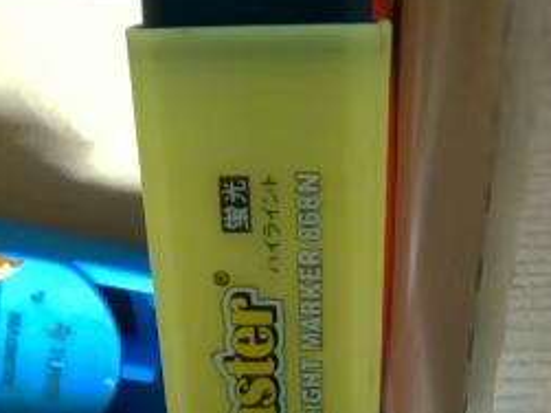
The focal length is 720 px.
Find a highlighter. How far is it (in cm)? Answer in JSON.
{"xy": [257, 42], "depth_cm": 6.2}
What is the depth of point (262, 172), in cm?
6.7
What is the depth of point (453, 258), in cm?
10.9
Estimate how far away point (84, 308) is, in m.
0.17
